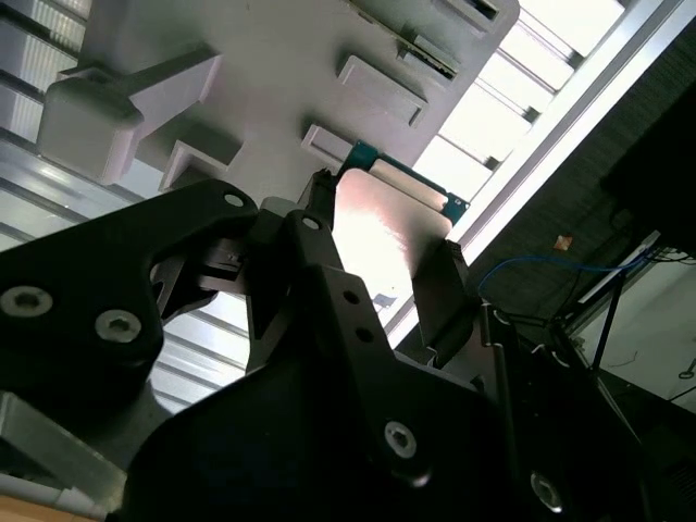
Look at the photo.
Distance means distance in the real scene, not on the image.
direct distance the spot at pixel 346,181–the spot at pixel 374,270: 35 mm
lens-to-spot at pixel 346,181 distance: 141 mm
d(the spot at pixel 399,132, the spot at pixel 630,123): 1070 mm
